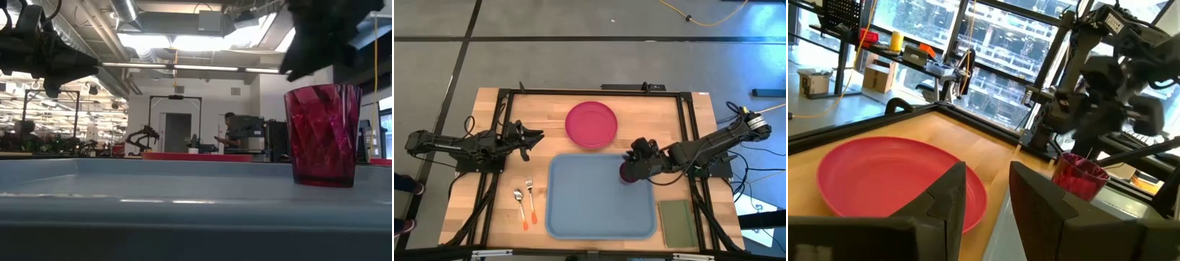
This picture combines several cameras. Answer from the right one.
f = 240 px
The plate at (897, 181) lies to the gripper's left.
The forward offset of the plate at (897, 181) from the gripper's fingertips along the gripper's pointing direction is nine inches.
